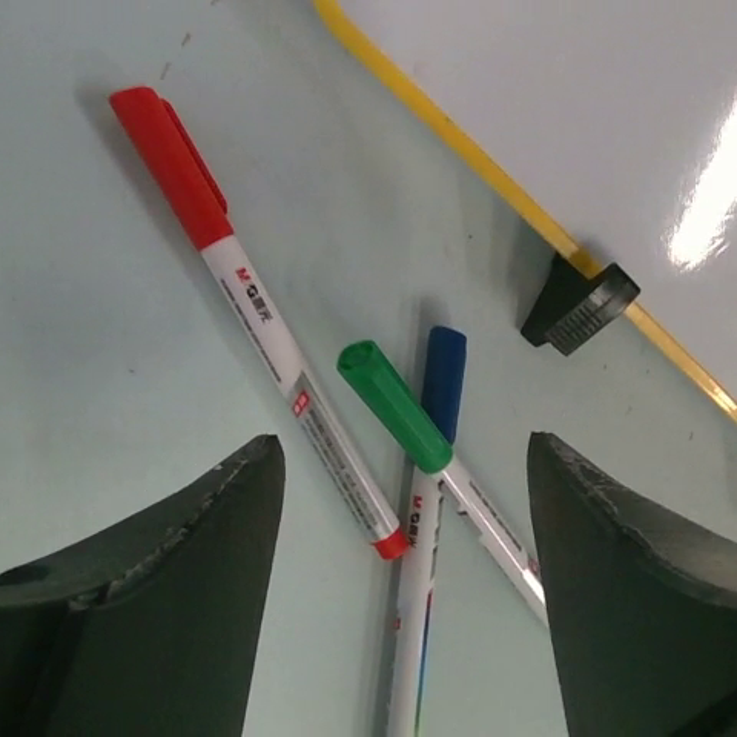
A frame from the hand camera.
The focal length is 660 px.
**Question:** Which way should the camera pan to push the red cap near (145, 114) out of the frame as quickly as possible: left or right?
Options: left | right
**Answer:** right

**Question:** Suppose the red cap near (145, 114) gets bumped rightward in the photo. Does that move it toward the centre?
Options: no | yes
**Answer:** yes

